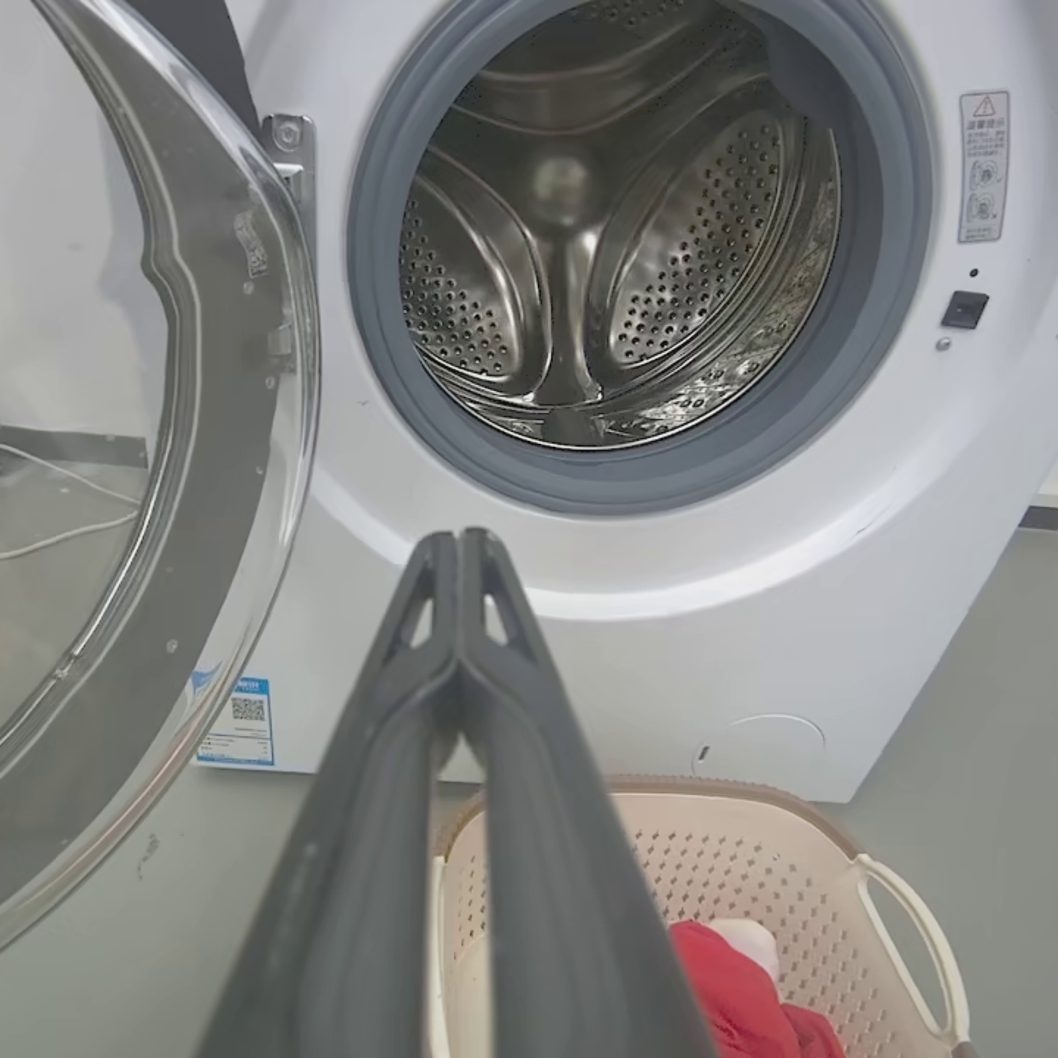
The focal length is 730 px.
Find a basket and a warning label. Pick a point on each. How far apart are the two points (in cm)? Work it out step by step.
Basket: pixel (744, 854), depth ≈ 54.4 cm
Warning label: pixel (985, 105), depth ≈ 37.8 cm
Offset across the image ≈ 48.3 cm
Depth offset = 54.4 − 37.8 = 16.6 cm
Distance = √(offset across the image² + depth offset²) = √(48.3² + 16.6²) = 51.1 cm
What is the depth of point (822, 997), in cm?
49.5
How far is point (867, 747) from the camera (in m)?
0.630
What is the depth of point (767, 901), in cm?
53.8
